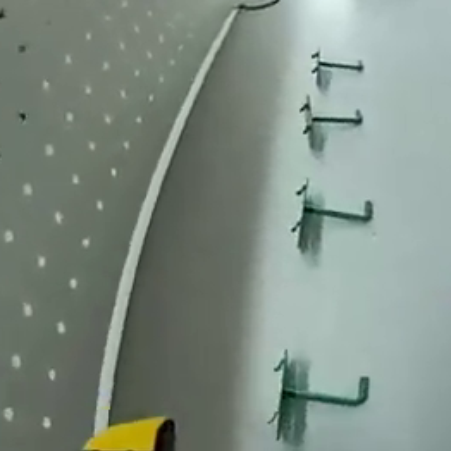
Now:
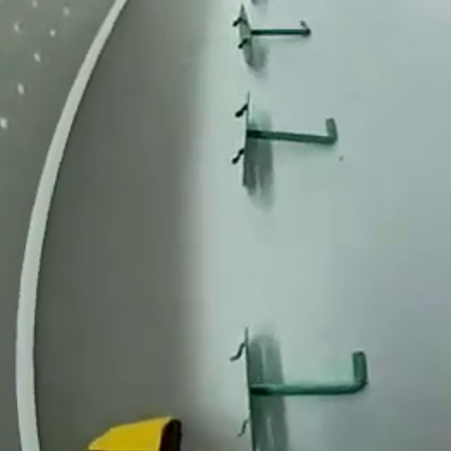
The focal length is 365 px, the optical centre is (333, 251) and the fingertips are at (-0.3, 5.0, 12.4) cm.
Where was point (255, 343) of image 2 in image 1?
[292, 364]
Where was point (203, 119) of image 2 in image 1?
[272, 190]
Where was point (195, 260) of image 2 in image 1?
[256, 298]
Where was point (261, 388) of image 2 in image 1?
[290, 391]
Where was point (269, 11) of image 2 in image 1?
[330, 96]
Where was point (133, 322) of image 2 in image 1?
[202, 338]
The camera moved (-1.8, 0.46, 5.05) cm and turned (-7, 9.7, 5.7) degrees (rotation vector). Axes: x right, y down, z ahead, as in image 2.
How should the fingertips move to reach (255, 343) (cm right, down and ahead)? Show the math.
Same point in image 1: (292, 364)
Lens distortion: too large to triangulate
Depth by eye ≈ 12.9 cm
Right of the camera ≈ -2.9 cm
Down from the camera ≈ 3.4 cm
From the fingertips = (right, down, depth) − fingertips = (-2.9, 3.4, 12.9) − (-0.3, 5.0, 12.4) = (-2.6, -1.6, 0.5) cm
If I closed now, would that point be between the fingertips? maybe
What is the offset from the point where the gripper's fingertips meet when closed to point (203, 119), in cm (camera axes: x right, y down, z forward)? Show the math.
Same point in image 1: (272, 190)
Lens distortion: too large to triangulate
Depth by eye ≈ 16.7 cm
Right of the camera ≈ -6.5 cm
Down from the camera ≈ -6.7 cm
From the fingertips = (right, down, depth) − fingertips = (-6.5, -6.7, 16.7) − (-0.3, 5.0, 12.4) = (-6.2, -11.7, 4.3) cm
If I closed now, would that point be between the fingertips? no
